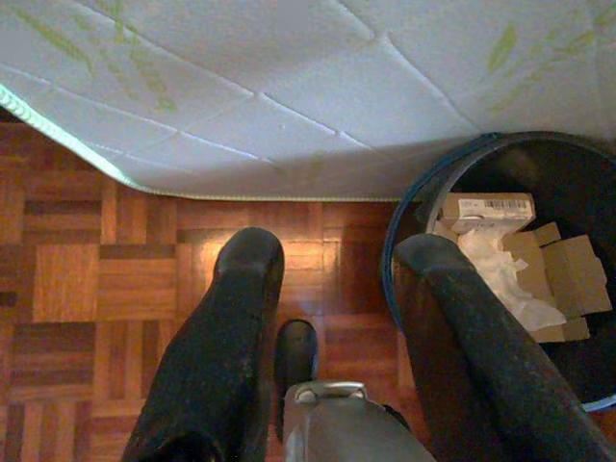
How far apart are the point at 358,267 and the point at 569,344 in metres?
0.30

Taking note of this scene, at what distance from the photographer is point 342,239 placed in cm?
64.7

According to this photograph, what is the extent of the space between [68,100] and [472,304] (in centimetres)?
30.2

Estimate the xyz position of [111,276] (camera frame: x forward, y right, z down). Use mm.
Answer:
(619, -314, 72)

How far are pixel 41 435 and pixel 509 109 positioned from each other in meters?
0.76

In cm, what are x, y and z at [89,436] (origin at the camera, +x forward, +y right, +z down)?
(59.8, -33.6, 31.6)

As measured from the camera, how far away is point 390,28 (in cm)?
20.6

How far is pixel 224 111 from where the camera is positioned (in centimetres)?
29.1

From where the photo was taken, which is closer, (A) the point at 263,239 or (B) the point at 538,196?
(A) the point at 263,239

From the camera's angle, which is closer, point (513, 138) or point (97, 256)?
point (513, 138)

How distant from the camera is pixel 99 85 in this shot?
25.2cm

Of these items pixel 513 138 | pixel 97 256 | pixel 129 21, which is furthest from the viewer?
pixel 97 256

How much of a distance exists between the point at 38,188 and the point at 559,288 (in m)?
0.78

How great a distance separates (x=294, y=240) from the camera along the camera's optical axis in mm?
642

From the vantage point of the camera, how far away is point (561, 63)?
9.65 inches

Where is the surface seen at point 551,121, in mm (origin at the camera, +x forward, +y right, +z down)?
(336, 213, -96)

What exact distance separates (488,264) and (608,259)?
5.06 inches

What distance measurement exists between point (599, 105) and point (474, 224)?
0.655ft

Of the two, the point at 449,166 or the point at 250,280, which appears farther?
the point at 449,166

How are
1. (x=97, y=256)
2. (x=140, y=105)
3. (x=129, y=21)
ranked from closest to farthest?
(x=129, y=21)
(x=140, y=105)
(x=97, y=256)

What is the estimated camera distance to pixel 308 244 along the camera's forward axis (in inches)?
25.33

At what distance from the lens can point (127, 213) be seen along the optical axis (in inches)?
24.77

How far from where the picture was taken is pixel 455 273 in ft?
0.26
